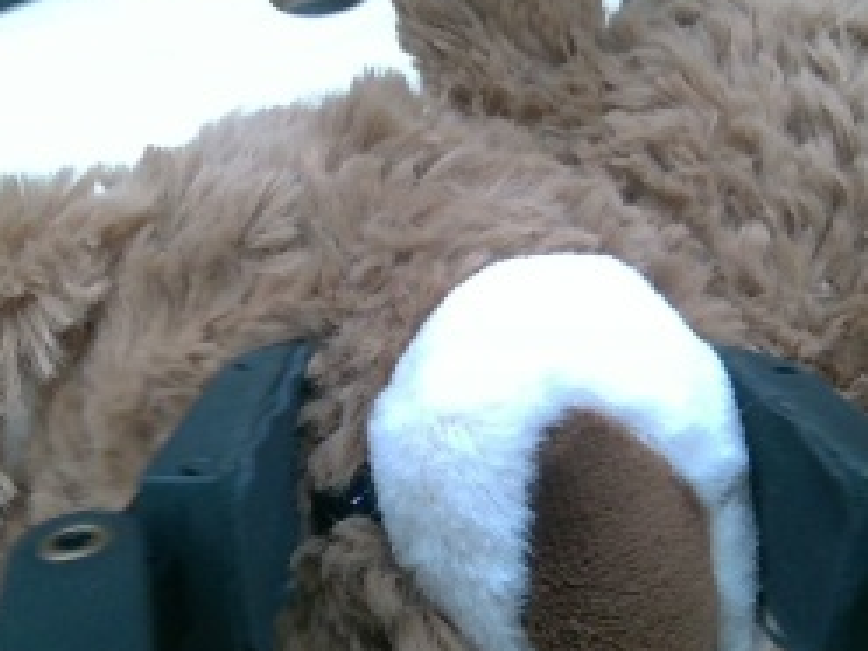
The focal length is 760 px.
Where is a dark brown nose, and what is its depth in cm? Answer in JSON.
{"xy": [617, 561], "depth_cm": 7.8}
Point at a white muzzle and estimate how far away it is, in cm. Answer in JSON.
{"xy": [477, 425], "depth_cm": 9.2}
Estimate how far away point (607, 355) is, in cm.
9.2
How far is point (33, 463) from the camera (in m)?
0.11
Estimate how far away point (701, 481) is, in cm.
8.3
